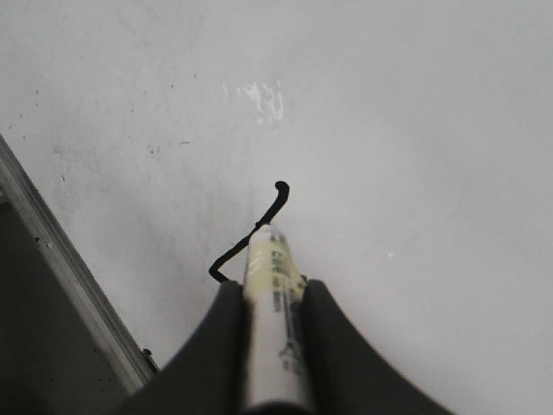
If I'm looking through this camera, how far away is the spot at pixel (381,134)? 7 inches
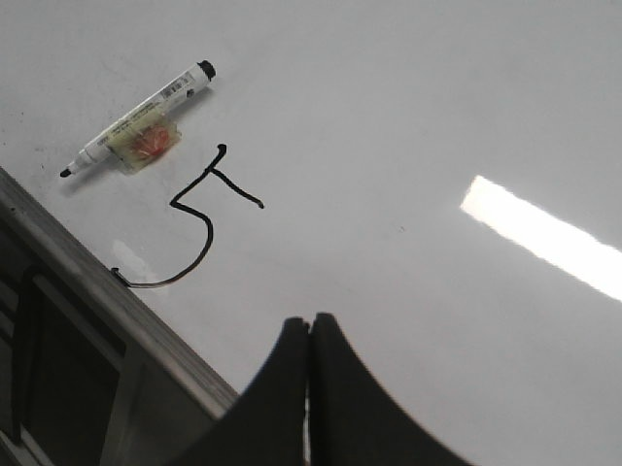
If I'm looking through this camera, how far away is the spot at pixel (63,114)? 15 inches
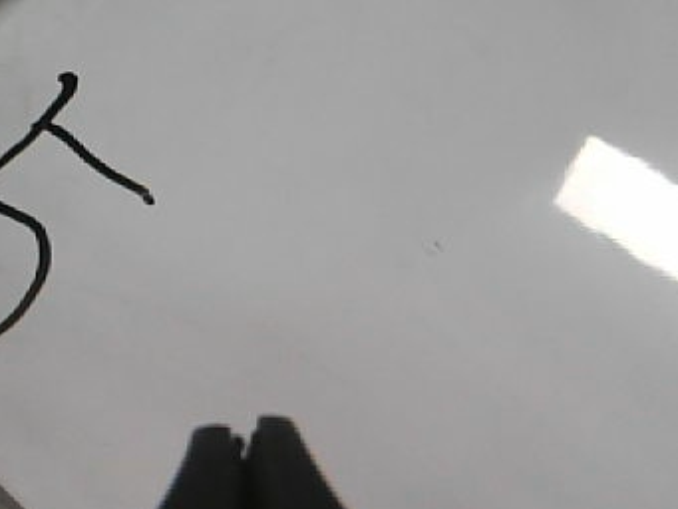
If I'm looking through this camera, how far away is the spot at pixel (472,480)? 11 inches
